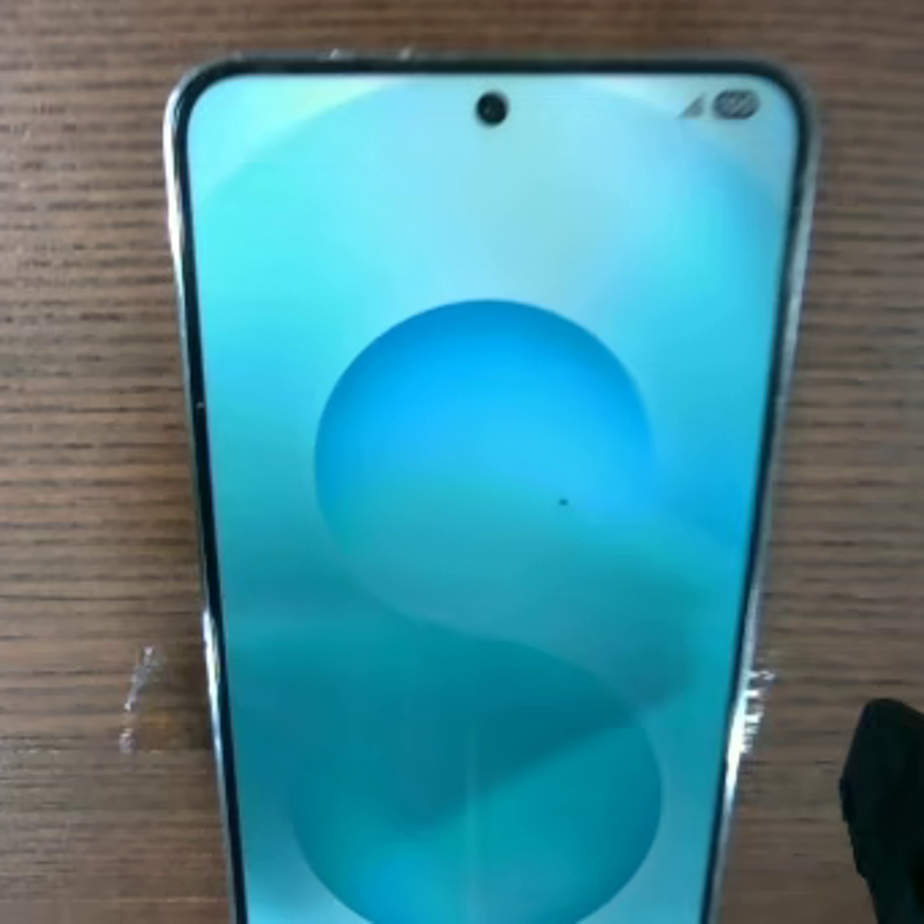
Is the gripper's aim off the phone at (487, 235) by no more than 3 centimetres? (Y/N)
N
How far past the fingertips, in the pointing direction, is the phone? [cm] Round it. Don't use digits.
Three centimetres
